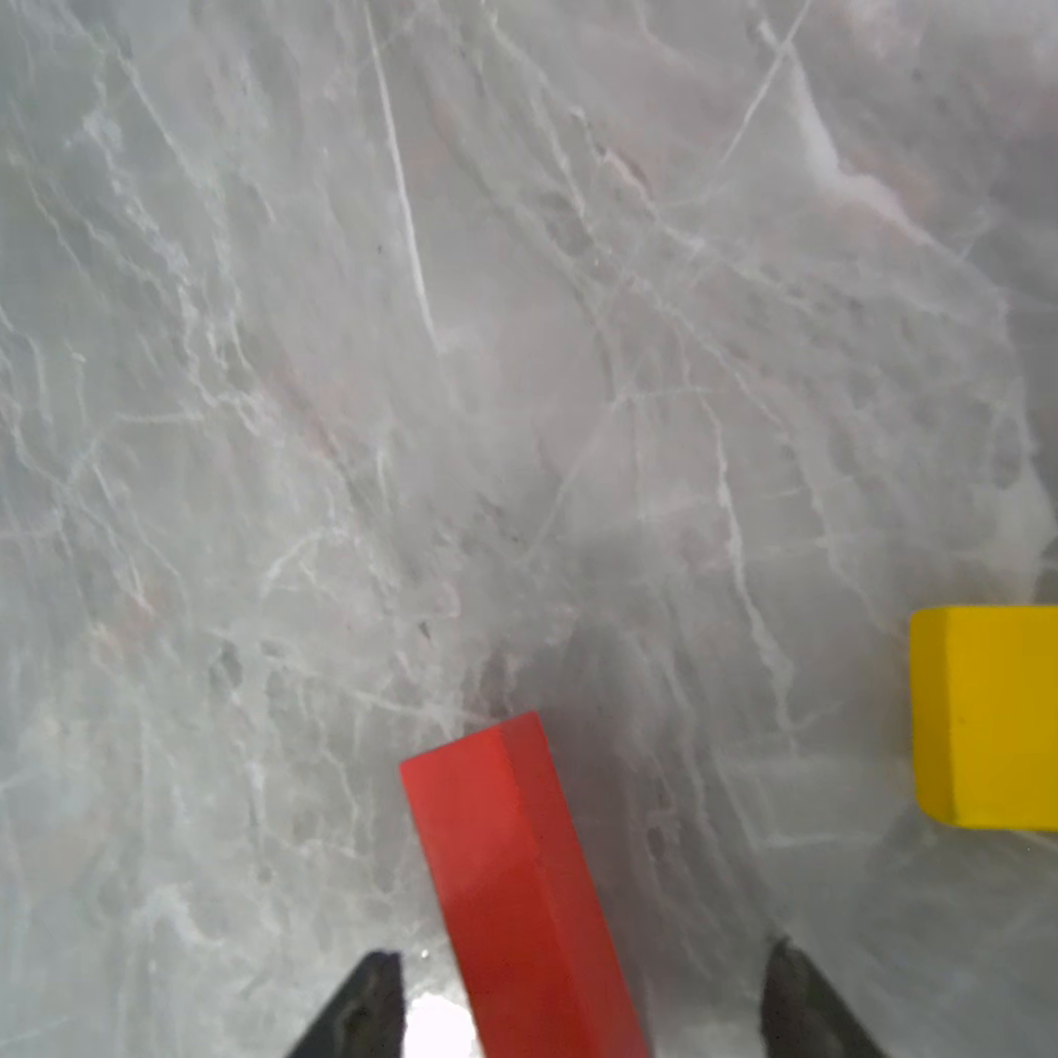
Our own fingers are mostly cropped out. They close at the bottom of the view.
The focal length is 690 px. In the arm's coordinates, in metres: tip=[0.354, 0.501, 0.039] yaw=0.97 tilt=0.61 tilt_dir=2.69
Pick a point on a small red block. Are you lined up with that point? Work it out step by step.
Small red block: at (531, 956)
Spot straight below the gripper: (560, 993)
Gap right in the image ~ -0.002 m
Gap up in the image ~ 0.007 m
Image right, in the arm's axes = (cos(yaw), sin(yaw)) = (cos(0.97), sin(0.97)) = (0.565, 0.825)
Image up, in the arm's axes = (-sin(yaw), cos(yaw)) = (-0.825, 0.565)
Move = gap right * image right + gap up * image up = -0.002 * (0.565, 0.825) + 0.007 * (-0.825, 0.565) = (-0.007, 0.002) m
Target = tip + move = (0.354, 0.501) + (-0.007, 0.002) = (0.347, 0.503) m
Distance to move = sqrt((-0.007)**2 + 0.002**2) = 0.007 m
Lined up (within 0.02 m)? 0.007 < 0.02, so yes
